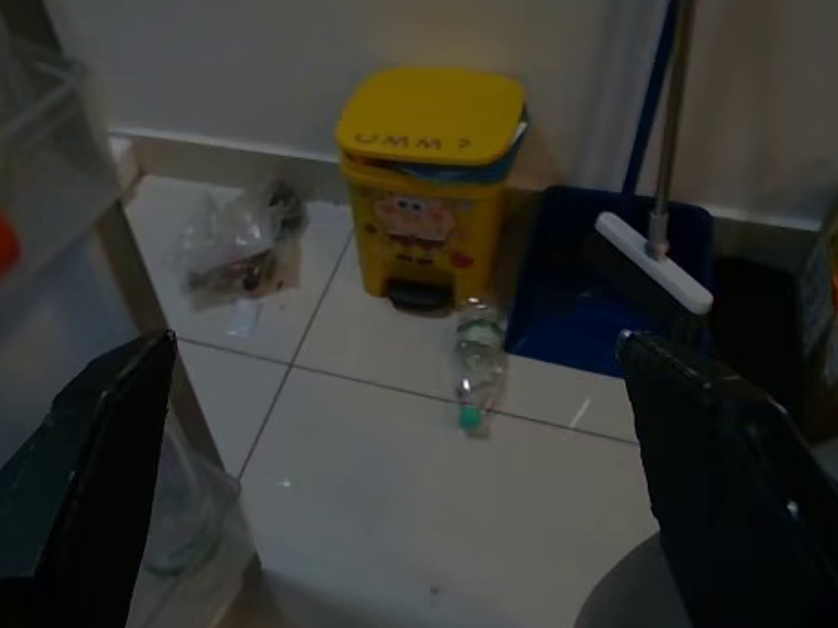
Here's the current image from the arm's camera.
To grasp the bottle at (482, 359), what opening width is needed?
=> The bottle at (482, 359): about 6.6 cm.
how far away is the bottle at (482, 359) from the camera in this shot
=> About 100.7 cm from the camera.
